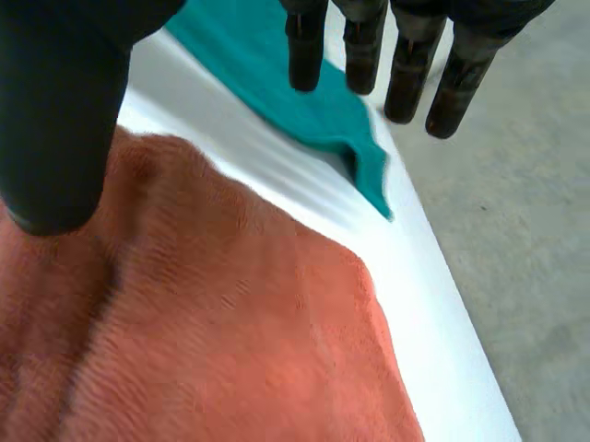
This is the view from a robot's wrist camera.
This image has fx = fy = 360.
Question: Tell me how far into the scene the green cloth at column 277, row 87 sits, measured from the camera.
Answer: The distance from the camera to the green cloth at column 277, row 87 is 0.426 meters.

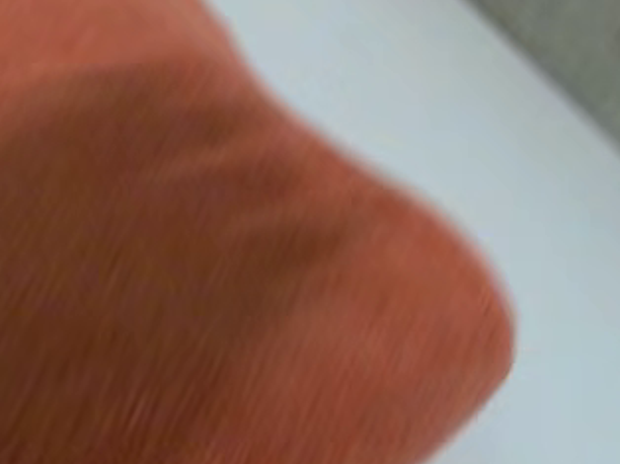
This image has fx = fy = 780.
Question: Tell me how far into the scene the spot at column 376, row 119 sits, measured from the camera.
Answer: The distance from the camera to the spot at column 376, row 119 is 0.379 meters.

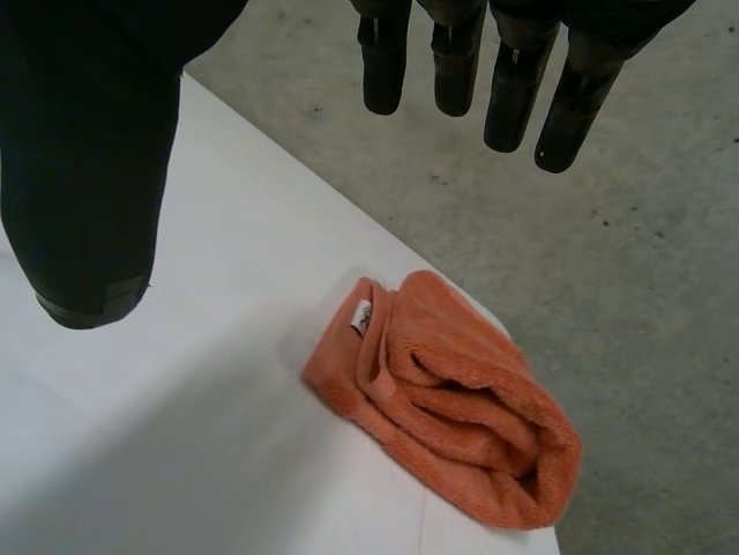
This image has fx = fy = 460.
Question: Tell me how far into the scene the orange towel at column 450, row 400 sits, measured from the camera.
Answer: The distance from the camera to the orange towel at column 450, row 400 is 0.308 meters.

